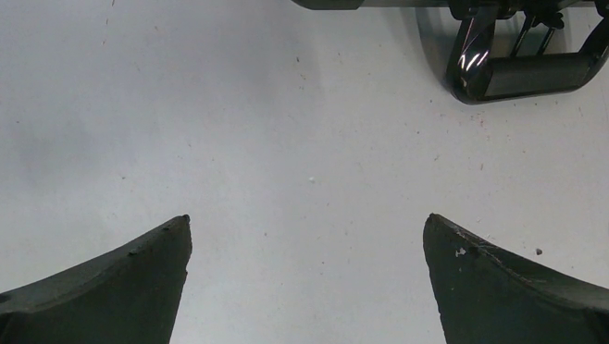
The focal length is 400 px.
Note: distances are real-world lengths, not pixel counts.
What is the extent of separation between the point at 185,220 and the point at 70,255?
0.203 feet

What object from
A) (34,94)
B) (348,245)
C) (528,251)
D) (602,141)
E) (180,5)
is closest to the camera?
(34,94)

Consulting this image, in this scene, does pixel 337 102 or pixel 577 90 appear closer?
pixel 337 102

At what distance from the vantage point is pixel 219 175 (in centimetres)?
19.1

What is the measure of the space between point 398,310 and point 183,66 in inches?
6.80

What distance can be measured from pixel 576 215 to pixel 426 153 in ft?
0.459

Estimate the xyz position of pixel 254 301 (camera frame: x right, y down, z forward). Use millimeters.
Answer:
(-24, 63, 194)

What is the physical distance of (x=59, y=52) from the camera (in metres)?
0.169

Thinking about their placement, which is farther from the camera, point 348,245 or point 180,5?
point 348,245

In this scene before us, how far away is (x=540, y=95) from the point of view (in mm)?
260

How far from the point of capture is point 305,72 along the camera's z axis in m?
0.211

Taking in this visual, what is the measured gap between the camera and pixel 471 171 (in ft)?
0.817

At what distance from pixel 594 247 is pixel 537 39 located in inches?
6.32

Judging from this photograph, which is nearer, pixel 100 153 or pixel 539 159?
pixel 100 153

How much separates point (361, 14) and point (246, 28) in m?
0.068

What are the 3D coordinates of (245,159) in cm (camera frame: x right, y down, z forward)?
(-2.9, -0.6, 19.6)

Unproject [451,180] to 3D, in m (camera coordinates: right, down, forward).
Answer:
(0.090, 0.005, 0.243)

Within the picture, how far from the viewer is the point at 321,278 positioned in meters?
0.208

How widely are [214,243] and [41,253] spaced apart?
0.230 ft

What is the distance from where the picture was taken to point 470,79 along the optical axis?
0.738 feet

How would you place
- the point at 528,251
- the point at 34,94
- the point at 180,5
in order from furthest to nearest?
the point at 528,251, the point at 180,5, the point at 34,94

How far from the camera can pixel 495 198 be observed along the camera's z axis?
25.5 centimetres

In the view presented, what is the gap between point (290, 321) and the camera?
20.0 cm
